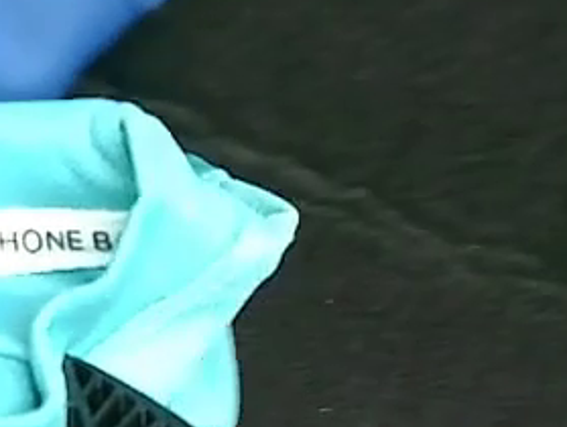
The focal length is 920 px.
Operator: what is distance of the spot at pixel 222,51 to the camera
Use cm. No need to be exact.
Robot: 19
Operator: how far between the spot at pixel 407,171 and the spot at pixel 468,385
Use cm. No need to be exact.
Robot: 5
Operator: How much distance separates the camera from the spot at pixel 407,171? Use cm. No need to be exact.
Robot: 20
